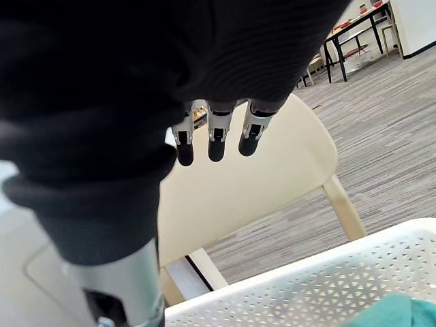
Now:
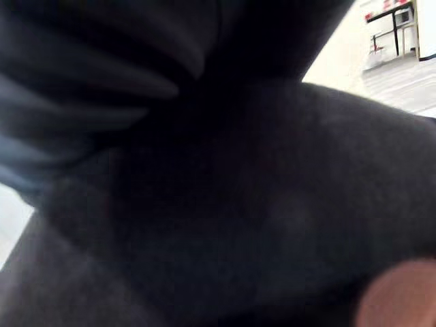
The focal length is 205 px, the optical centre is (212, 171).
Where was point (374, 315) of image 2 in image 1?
out of view
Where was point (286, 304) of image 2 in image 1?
out of view
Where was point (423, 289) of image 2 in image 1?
out of view
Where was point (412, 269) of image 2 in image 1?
out of view
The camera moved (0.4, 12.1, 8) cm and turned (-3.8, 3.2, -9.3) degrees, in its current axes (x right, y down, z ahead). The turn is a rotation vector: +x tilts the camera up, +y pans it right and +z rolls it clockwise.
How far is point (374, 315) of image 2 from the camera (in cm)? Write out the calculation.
Same point in image 1: out of view, so can't triangulate
Estimated depth: about 4.6 cm
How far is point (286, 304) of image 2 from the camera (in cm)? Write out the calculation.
Same point in image 1: out of view, so can't triangulate
Estimated depth: about 5.0 cm
